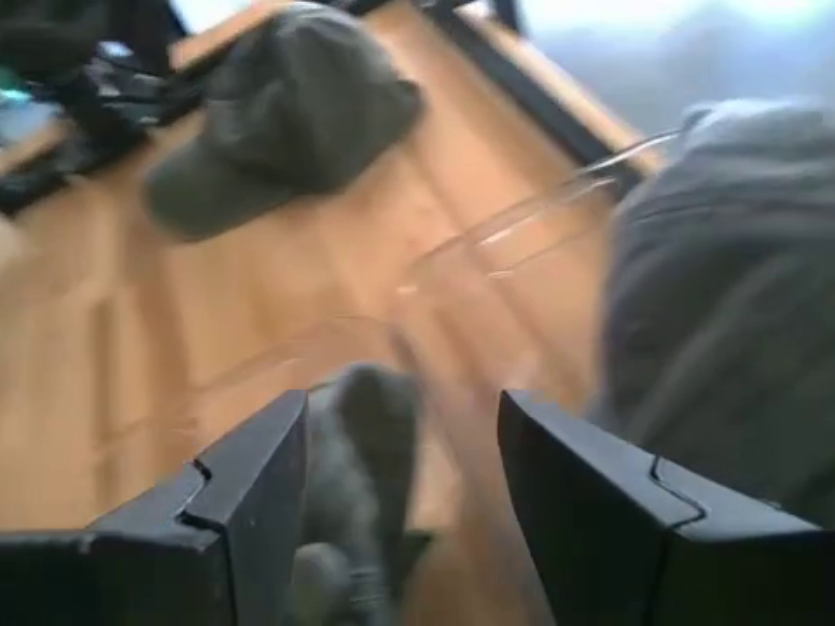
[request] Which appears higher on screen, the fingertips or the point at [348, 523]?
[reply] the fingertips
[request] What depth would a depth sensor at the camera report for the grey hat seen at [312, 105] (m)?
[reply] 0.445 m
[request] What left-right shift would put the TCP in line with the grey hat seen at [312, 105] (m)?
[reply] left by 0.048 m
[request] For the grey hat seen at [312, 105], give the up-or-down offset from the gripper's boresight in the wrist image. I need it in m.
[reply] up by 0.055 m
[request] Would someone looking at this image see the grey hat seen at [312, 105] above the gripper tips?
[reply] yes
